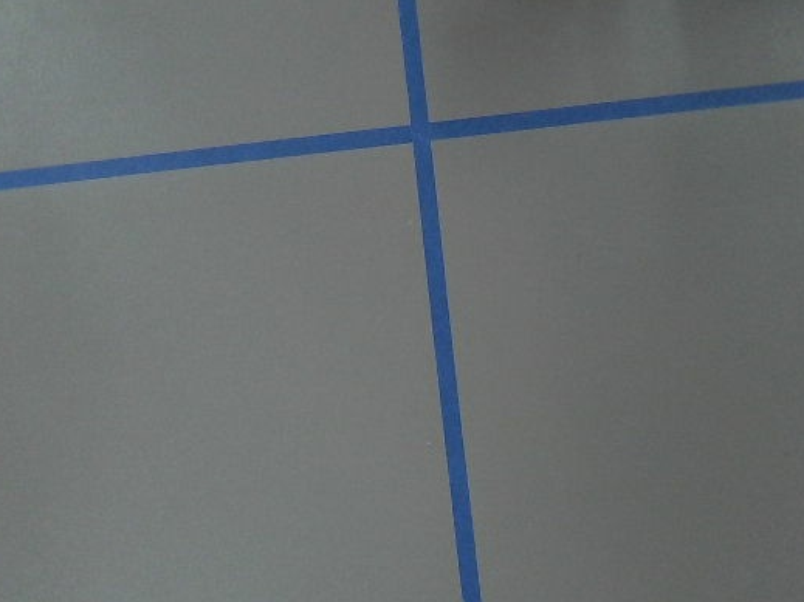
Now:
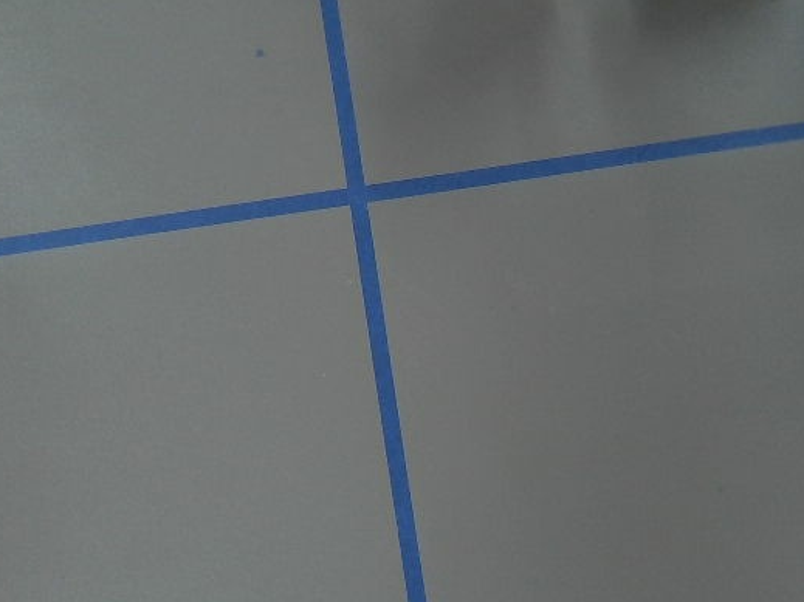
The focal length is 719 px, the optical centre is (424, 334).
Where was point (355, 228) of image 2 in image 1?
[417, 166]
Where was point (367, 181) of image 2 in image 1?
[432, 119]
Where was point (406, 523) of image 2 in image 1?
[459, 472]
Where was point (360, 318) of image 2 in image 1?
[419, 260]
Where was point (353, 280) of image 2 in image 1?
[414, 221]
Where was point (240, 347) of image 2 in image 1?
[296, 285]
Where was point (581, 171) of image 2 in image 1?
[657, 114]
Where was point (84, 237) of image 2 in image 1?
[140, 167]
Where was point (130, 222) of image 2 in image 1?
[188, 152]
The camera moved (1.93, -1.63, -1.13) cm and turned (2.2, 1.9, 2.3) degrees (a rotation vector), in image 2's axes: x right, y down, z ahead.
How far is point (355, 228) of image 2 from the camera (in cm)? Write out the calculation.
In image 1: (417, 166)
Lens distortion: small
Corrected for the turn = (417, 166) rotated by (-2.2, -1.9, -2.3) degrees = (387, 196)
Parallax in x = 387 - 355 = 32 px
Pixels from centre = 387 - 424 = -37 px
Depth = (focal length * move right - pixels from centre * move ahead) / parallax = (719 * 1.93 - (-37) * (-1.13)) / 32 = (1387.67 - 41.81) / 32 = 1345.86 / 32 = 42.1 cm
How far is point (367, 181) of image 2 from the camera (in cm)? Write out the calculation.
In image 1: (432, 119)
Lens distortion: small
Corrected for the turn = (432, 119) rotated by (-2.2, -1.9, -2.3) degrees = (400, 149)
Parallax in x = 400 - 367 = 33 px
Pixels from centre = 400 - 424 = -24 px
Depth = (focal length * move right - pixels from centre * move ahead) / parallax = (719 * 1.93 - (-24) * (-1.13)) / 33 = (1387.67 - 27.12) / 33 = 1360.55 / 33 = 41.2 cm
